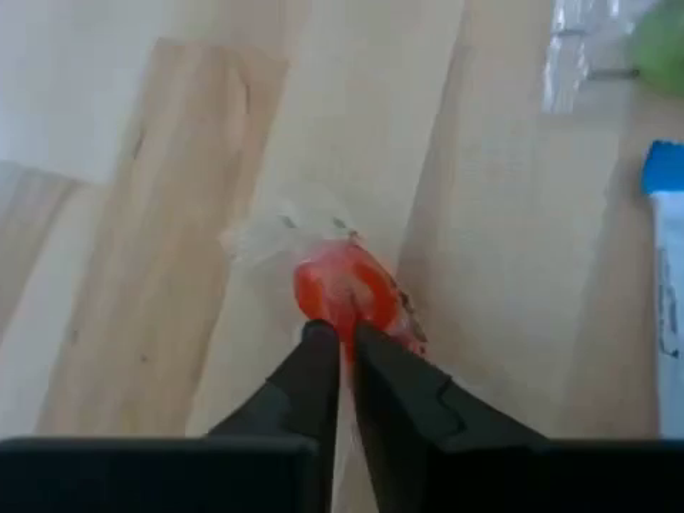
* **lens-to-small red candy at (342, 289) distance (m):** 0.115
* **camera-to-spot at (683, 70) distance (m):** 0.122
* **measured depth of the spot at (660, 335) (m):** 0.111
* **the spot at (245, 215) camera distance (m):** 0.127
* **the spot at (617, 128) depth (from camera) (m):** 0.123
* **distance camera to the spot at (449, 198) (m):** 0.124
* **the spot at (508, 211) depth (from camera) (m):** 0.122
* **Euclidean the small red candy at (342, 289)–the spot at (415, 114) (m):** 0.052
